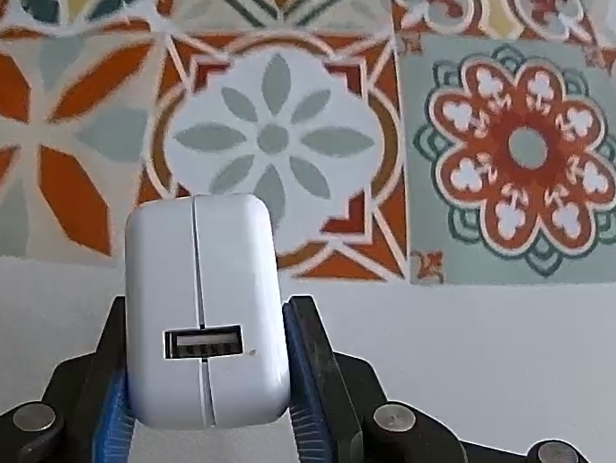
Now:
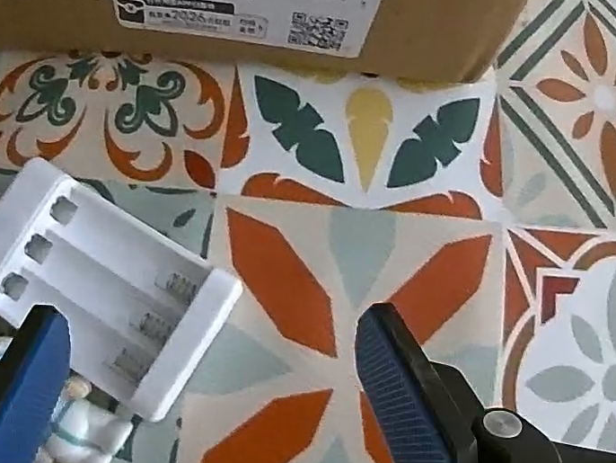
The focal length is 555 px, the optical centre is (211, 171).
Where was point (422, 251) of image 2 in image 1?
[99, 55]
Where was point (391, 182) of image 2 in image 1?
[88, 19]
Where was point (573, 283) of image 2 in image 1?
[226, 65]
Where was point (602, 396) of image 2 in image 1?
[257, 149]
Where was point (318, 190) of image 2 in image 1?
[39, 30]
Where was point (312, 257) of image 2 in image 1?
[26, 67]
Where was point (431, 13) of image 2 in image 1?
out of view
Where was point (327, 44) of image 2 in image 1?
out of view
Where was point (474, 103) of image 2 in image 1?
out of view
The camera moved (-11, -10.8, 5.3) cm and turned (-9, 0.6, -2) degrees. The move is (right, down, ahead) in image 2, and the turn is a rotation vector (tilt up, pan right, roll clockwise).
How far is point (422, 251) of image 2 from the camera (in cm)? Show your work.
In image 1: (99, 55)
Lens distortion: too large to triangulate
Depth ≈ 15.8 cm
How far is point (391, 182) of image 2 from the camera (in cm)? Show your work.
In image 1: (88, 19)
Lens distortion: too large to triangulate
Depth ≈ 16.7 cm
